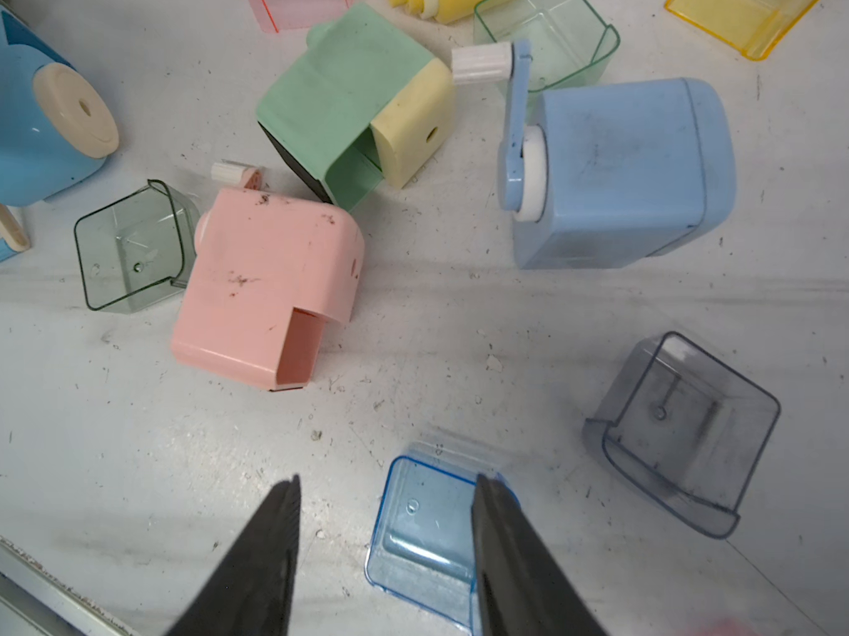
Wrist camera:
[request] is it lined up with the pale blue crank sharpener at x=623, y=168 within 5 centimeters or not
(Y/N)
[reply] N
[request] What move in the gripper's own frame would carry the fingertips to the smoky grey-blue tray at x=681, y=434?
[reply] 13.7 centimeters right, 6.6 centimeters down and 8.1 centimeters forward
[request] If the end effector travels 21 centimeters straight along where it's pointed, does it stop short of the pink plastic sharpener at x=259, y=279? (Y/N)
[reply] N
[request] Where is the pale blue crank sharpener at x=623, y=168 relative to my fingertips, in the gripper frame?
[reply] 8.1 centimeters right, 5.1 centimeters up and 8.2 centimeters forward
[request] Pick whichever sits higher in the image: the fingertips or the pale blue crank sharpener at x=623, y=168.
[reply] the pale blue crank sharpener at x=623, y=168
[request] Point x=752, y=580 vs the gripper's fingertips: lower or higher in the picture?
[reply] lower
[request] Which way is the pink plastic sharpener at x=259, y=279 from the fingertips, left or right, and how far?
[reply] 5.5 centimeters left
